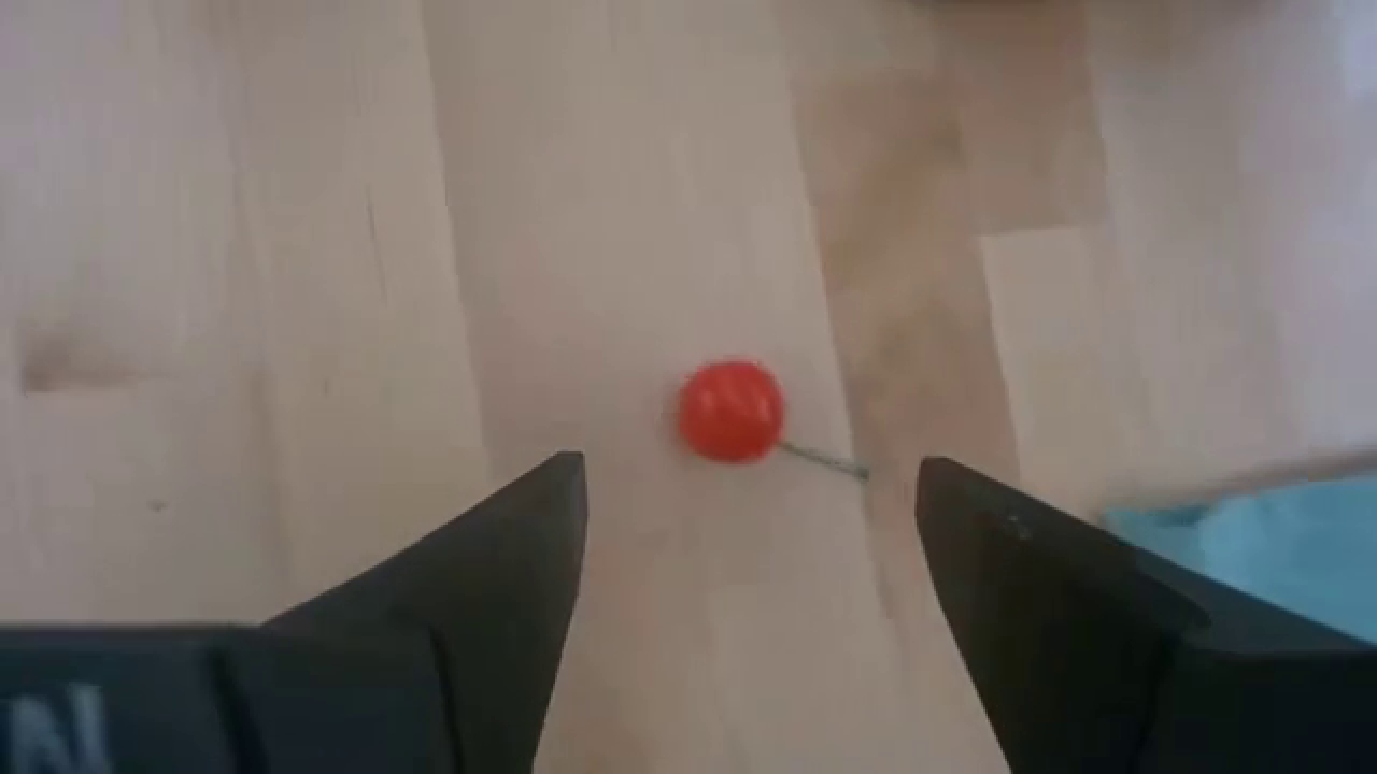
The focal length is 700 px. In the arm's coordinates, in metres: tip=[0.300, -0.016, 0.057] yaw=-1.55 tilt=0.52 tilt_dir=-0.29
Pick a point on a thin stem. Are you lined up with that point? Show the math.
Thin stem: at (829, 461)
Where the gripper would land: (681, 493)
Offset right in the image ≈ 0.040 m
Offset up in the image ≈ 0.008 m
Image right, in the arm's axes = (cos(yaw), sin(yaw)) = (cos(-1.55), sin(-1.55)) = (0.021, -1.000)
Image up, in the arm's axes = (-sin(yaw), cos(yaw)) = (1.000, 0.021)
Move = offset right × image right + offset up × image up = 0.040 × (0.021, -1.000) + 0.008 × (1.000, 0.021) = (0.009, -0.040) m
Goal = tip + move = (0.300, -0.016) + (0.009, -0.040) = (0.309, -0.056) m
Length of the move = √(0.009² + (-0.040)²) = 0.041 m
Lined up (within 0.02 m)? 0.041 ≥ 0.02, so no
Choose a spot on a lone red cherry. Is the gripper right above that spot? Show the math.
Lone red cherry: at (732, 413)
Where the gripper would land: (681, 493)
Offset right in the image ≈ 0.011 m
Offset up in the image ≈ 0.019 m
Image right, in the arm's axes = (cos(yaw), sin(yaw)) = (cos(-1.55), sin(-1.55)) = (0.021, -1.000)
Image up, in the arm's axes = (-sin(yaw), cos(yaw)) = (1.000, 0.021)
Move = offset right × image right + offset up × image up = 0.011 × (0.021, -1.000) + 0.019 × (1.000, 0.021) = (0.019, -0.011) m
Goal = tip + move = (0.300, -0.016) + (0.019, -0.011) = (0.319, -0.027) m
Length of the move = √(0.019² + (-0.011)²) = 0.022 m
Lined up (within 0.02 m)? 0.022 ≥ 0.02, so no
